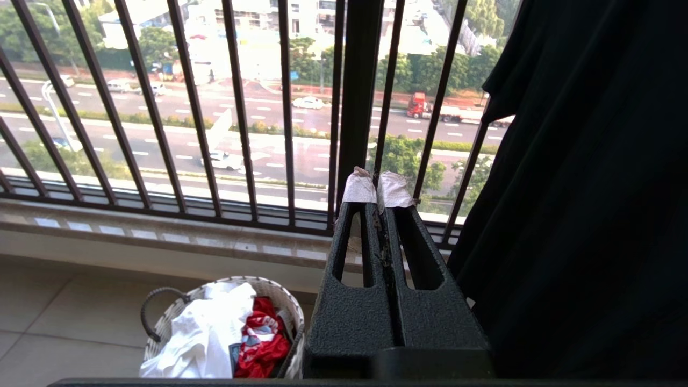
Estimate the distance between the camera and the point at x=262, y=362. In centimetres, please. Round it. Seen from the camera, the point at x=262, y=362 lies at a depth of 80 centimeters.
